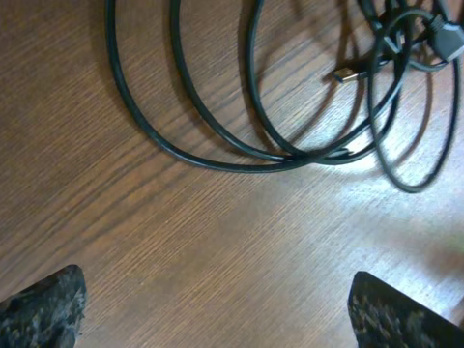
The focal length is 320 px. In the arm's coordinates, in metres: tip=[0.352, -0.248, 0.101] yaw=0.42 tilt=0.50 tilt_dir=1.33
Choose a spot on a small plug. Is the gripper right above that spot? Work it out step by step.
Small plug: pixel (448, 37)
Going straight down, the gripper lands at: (166, 216)
Error right in the image ≈ 0.209 m
Error up in the image ≈ 0.130 m
Image right, in the arm's axes = (cos(yaw), sin(yaw)) = (cos(0.42), sin(0.42)) = (0.913, 0.408)
Image up, in the arm's axes = (-sin(yaw), cos(yaw)) = (-0.408, 0.913)
Move = error right × image right + error up × image up = 0.209 × (0.913, 0.408) + 0.130 × (-0.408, 0.913) = (0.138, 0.204) m
Target = tip + move = (0.352, -0.248) + (0.138, 0.204) = (0.490, -0.044) m
Length of the move = √(0.138² + 0.204²) = 0.246 m
Lined up (within 0.02 m)? 0.246 ≥ 0.02, so no
